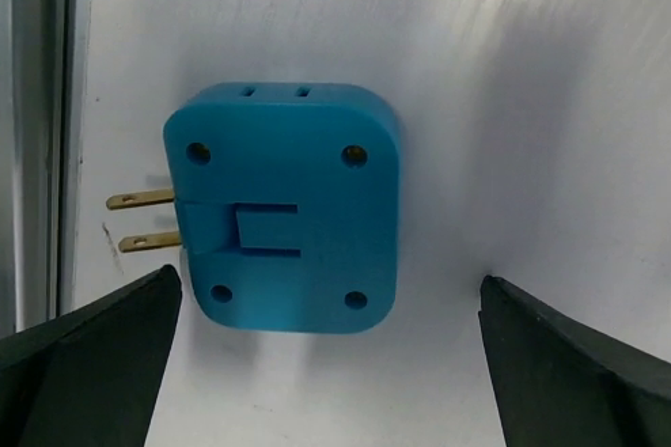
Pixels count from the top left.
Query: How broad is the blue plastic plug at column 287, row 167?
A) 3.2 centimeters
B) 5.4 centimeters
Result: B)
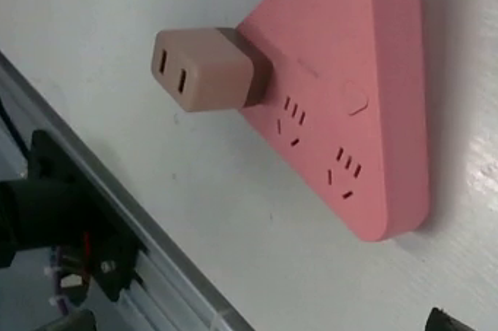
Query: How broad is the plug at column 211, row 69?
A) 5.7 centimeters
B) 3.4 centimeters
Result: A)
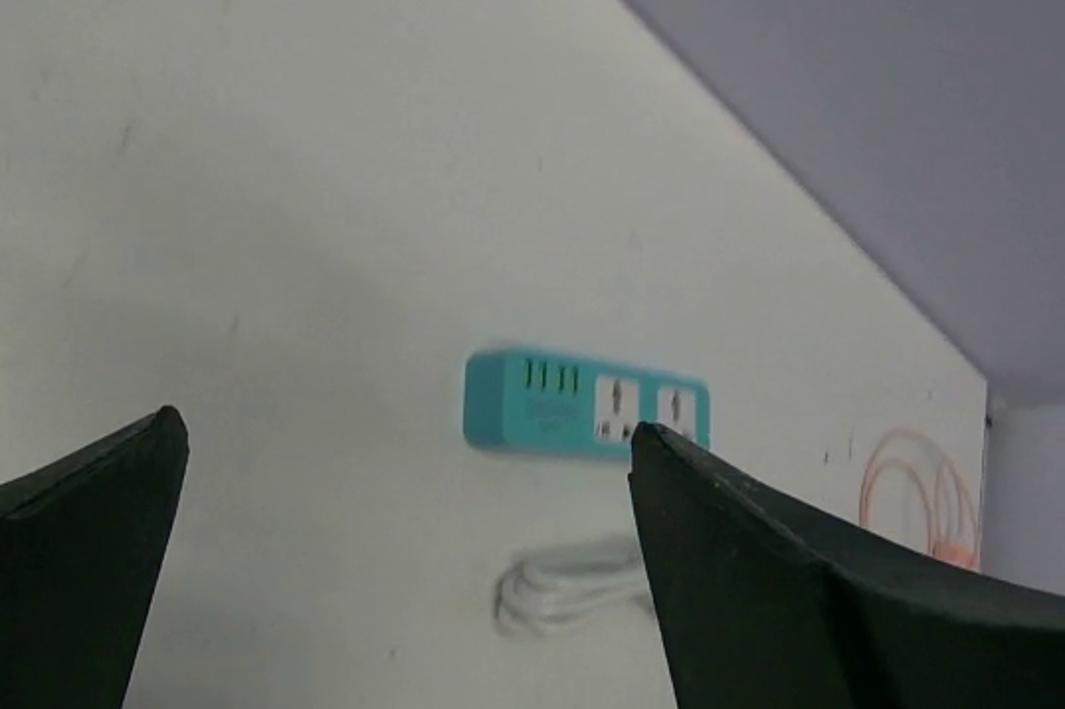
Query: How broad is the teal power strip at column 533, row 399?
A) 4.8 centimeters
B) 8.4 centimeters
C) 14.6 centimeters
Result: A)
